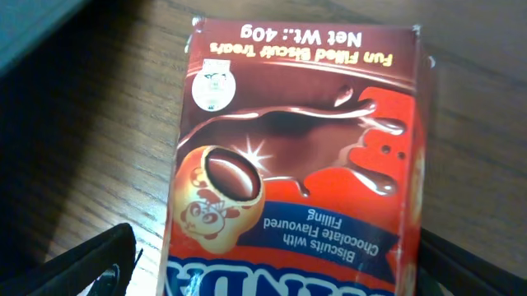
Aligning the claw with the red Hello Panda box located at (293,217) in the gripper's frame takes 0.8 cm right and 2.9 cm up.
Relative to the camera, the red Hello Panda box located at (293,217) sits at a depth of 6.4 cm.
